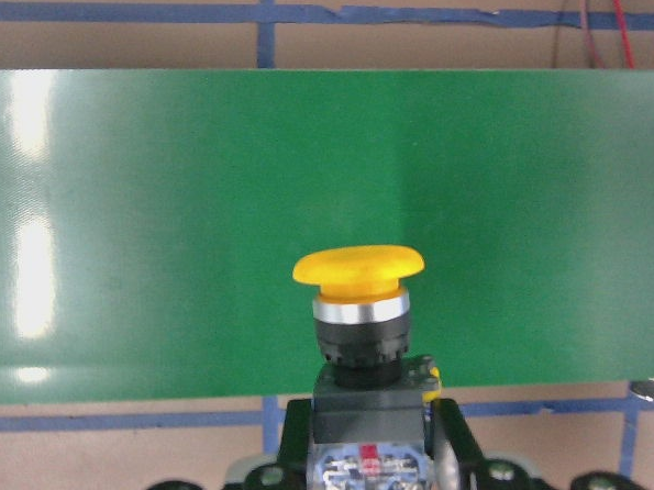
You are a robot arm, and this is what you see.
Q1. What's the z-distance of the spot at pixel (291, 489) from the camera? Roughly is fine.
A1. 11 cm.

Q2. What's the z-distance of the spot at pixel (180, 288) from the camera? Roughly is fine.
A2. 23 cm.

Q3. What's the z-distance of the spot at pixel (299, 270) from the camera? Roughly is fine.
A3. 16 cm.

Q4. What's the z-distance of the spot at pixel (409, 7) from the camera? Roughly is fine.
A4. 29 cm.

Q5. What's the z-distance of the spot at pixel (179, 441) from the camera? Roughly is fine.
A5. 32 cm.

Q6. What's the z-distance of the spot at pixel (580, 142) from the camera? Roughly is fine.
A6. 23 cm.

